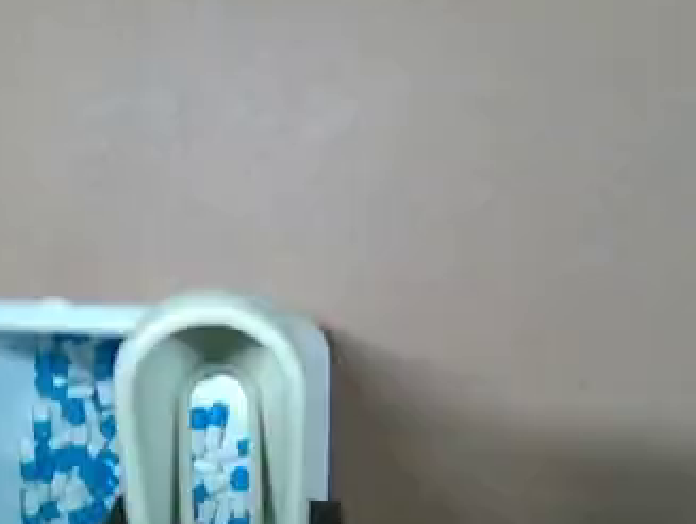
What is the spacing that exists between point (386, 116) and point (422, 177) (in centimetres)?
3.1

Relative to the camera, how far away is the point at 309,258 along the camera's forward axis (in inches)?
14.05

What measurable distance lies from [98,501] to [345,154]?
0.609ft

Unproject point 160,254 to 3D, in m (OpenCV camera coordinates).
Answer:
(-0.084, -0.003, 0.363)

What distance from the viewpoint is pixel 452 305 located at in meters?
0.35

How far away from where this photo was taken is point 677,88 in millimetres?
343

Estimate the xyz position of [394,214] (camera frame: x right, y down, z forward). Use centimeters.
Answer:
(1.9, -2.0, 35.4)

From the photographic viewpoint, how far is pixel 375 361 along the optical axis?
0.35 metres

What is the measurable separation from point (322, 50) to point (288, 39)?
0.63 inches

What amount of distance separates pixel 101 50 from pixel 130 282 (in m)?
0.11

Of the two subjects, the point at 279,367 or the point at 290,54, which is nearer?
the point at 279,367

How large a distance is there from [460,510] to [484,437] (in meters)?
0.03

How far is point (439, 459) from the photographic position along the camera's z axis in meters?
0.35

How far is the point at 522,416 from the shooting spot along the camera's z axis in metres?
0.35

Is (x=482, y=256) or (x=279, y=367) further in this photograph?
(x=482, y=256)

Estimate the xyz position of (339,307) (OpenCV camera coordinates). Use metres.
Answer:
(-0.004, 0.020, 0.355)

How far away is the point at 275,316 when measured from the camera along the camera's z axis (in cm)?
12.6

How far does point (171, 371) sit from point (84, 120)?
270 mm

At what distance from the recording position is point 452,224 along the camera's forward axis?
351 millimetres

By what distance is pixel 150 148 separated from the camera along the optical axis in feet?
1.20
